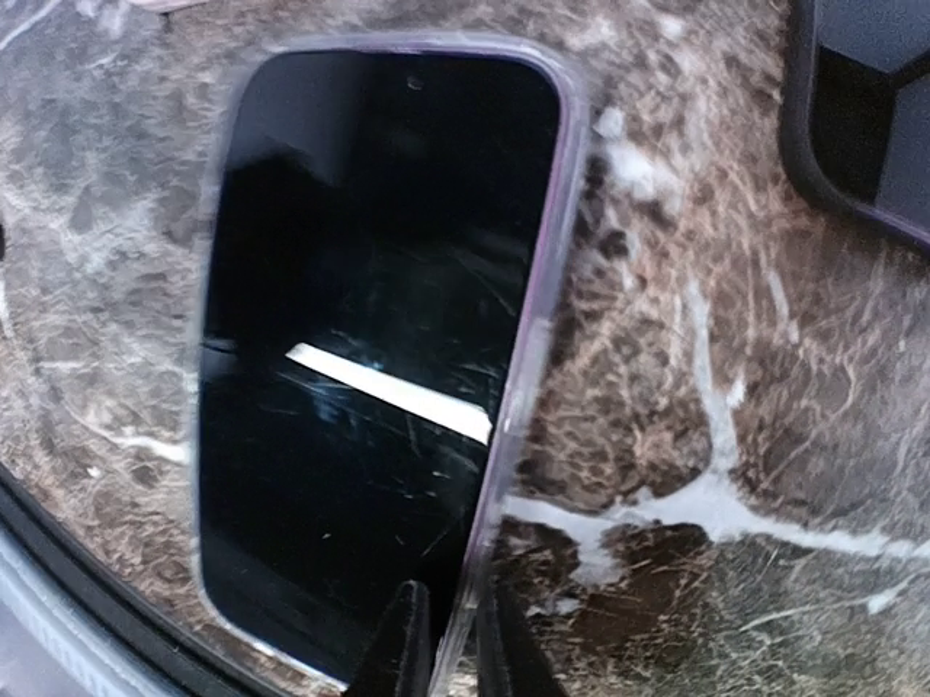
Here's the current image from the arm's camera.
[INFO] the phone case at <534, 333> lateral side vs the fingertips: right
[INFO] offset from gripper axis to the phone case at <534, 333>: 1.5 centimeters to the right, 5.1 centimeters up
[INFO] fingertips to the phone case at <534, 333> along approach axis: 2.0 centimeters
